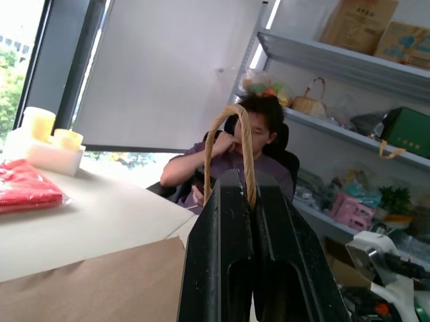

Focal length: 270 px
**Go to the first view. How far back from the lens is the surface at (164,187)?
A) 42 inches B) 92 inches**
A

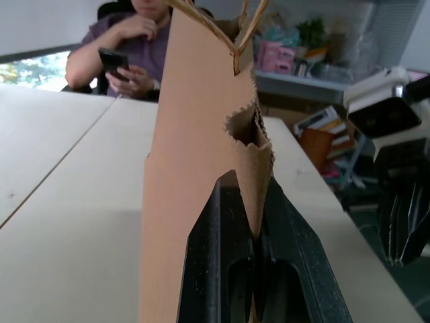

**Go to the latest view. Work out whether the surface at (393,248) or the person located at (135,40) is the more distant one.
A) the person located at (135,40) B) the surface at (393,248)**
A

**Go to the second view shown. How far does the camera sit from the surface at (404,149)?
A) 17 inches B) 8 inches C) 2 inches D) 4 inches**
B

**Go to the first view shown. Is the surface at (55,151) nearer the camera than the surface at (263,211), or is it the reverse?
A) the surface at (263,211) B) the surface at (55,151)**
A

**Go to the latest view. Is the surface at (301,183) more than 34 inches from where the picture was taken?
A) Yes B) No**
B

